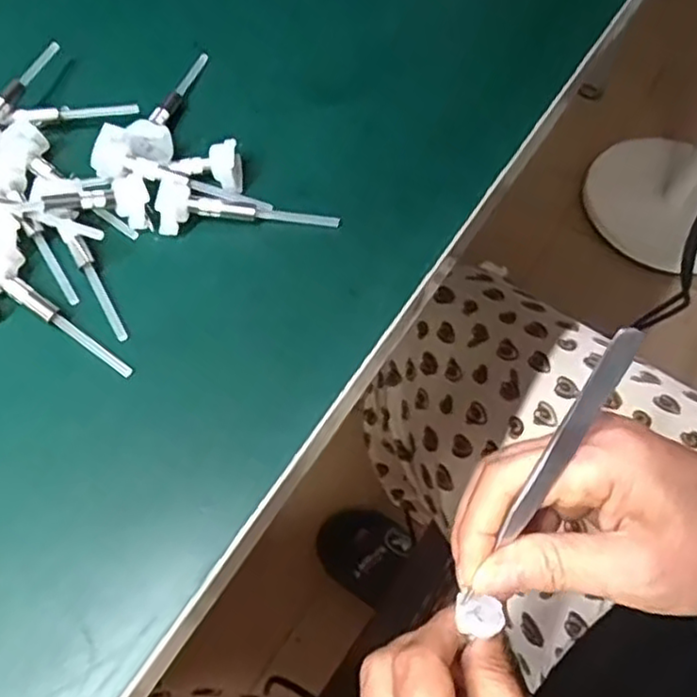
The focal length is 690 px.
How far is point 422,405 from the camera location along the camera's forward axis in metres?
0.536

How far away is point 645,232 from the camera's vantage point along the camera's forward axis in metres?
1.064

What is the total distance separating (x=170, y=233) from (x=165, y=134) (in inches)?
1.64

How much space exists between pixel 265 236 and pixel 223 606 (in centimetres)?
69.7

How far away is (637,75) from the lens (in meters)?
1.136

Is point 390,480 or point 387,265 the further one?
point 390,480

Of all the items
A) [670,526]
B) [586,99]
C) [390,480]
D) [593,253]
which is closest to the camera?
[670,526]

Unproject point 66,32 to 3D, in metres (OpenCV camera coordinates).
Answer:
(-0.127, -0.142, 0.311)

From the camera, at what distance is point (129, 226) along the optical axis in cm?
25.6

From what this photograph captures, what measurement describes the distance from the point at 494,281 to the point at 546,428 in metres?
0.143

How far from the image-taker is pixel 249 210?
0.841 feet

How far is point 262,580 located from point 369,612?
141 millimetres

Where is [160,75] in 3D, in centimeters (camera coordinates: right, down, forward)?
(-7.9, -11.5, 29.2)

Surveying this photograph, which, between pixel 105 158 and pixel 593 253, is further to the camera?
pixel 593 253

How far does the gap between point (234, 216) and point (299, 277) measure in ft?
0.113

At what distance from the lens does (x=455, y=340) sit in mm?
532

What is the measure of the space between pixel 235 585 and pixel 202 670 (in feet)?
0.331

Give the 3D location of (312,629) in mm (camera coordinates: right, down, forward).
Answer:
(-45, 350, 861)

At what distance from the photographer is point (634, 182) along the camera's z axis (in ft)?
3.525

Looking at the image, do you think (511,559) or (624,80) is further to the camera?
(624,80)

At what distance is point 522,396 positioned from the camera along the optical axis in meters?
0.487

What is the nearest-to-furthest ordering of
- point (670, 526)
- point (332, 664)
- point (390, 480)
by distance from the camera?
point (670, 526) < point (390, 480) < point (332, 664)

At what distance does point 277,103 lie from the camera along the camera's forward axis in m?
0.300
